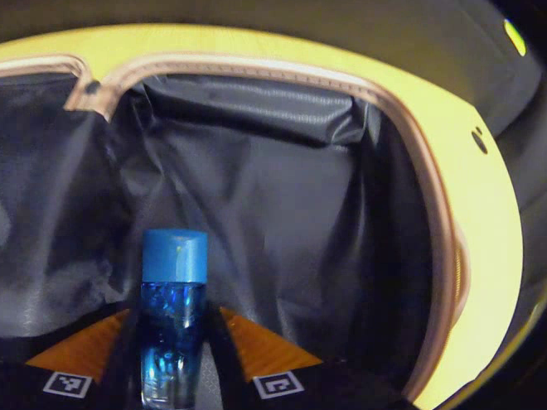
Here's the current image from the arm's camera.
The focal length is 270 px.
Seen from the camera, the open dark-lined suitcase at (x=142, y=65) lies at a depth of 13.1 cm.
With the spot at (x=249, y=143) set to zero depth, the spot at (x=220, y=15) sits at 4.7 cm.
The camera is separated from the spot at (x=19, y=153) by 10.4 cm.
A string stretched from the spot at (x=11, y=109) to the open dark-lined suitcase at (x=142, y=65) would measure 11.2 cm.
From the camera's viewpoint, the farther of the spot at (x=254, y=109) and the spot at (x=238, y=371) is the spot at (x=254, y=109).
Seen from the camera, the spot at (x=347, y=325) lies at a depth of 17.5 cm.
From where the picture was taken, the spot at (x=11, y=109) is about 10.9 cm away.
